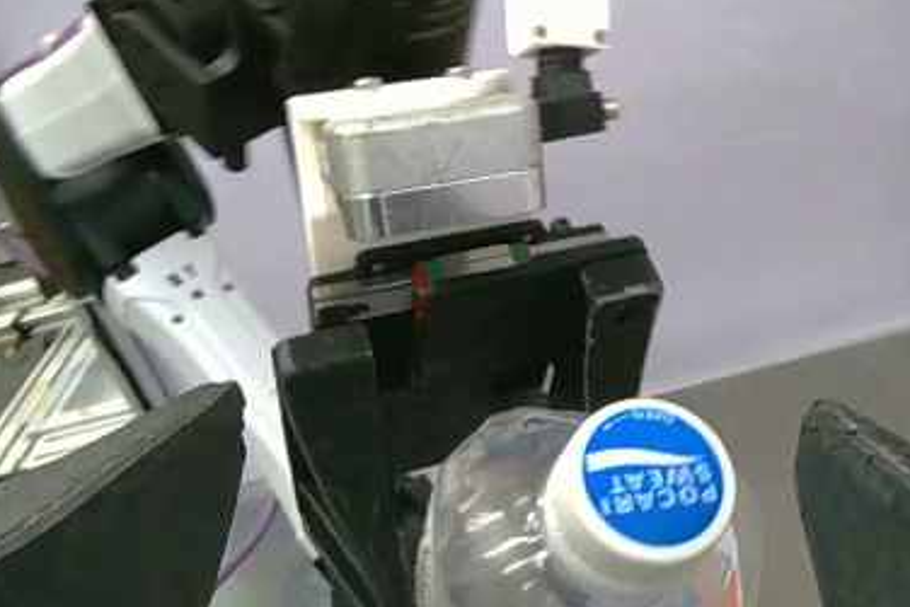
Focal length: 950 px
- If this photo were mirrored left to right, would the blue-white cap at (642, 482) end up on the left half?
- yes
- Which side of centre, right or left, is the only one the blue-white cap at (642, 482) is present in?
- right
